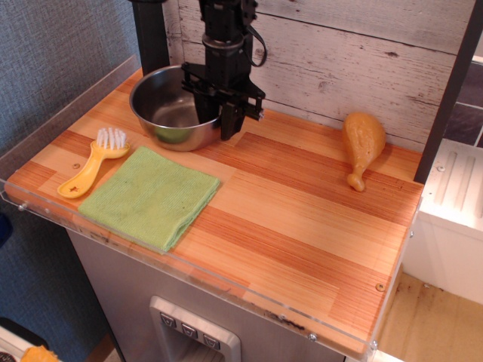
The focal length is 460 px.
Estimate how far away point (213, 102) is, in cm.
50.8
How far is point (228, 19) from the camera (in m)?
0.41
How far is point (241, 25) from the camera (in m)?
0.43
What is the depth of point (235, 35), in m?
0.43
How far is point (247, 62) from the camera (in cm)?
47.4
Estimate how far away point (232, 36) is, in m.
0.43
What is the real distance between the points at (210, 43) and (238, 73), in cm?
4.9
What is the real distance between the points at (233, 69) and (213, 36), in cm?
3.9
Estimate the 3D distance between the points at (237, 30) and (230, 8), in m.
0.03
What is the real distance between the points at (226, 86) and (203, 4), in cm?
8.0
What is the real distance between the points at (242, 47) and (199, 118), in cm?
9.6
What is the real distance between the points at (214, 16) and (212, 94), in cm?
9.0
